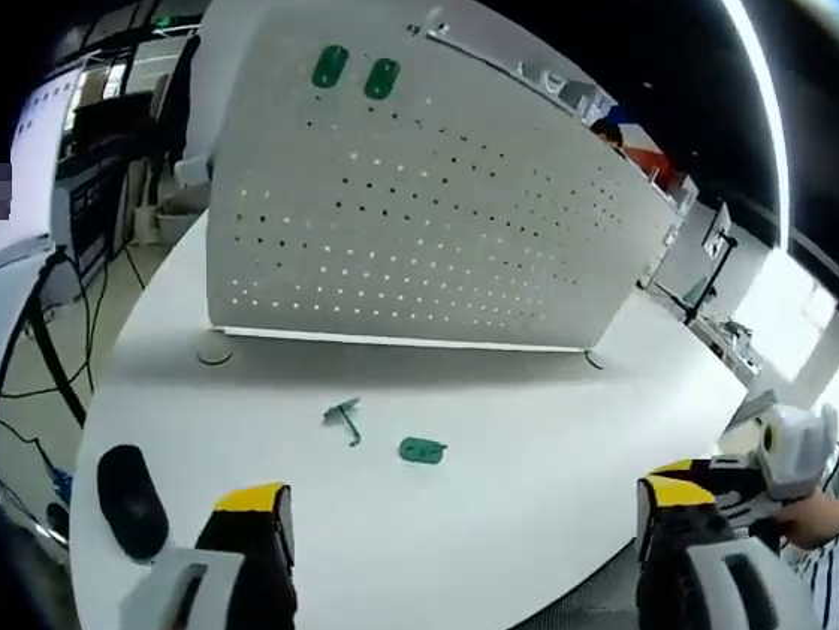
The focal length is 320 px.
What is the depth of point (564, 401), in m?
0.487
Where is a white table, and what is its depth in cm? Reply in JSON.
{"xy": [477, 561], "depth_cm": 23.2}
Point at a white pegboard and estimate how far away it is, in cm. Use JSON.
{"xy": [418, 202], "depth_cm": 31.9}
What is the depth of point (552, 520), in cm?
29.6
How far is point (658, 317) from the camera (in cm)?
140.3
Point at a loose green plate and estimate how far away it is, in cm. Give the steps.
Location: (422, 449)
Endpoints: (398, 447), (443, 454)
Size in pixels = √((443 − 398)² + (454 − 447)²) = 46 px
Physical size ≈ 4.6 cm
Distance = focal length × physical size ÷ size in pixels = 320 × 4.6 ÷ 46 = 32.0 cm
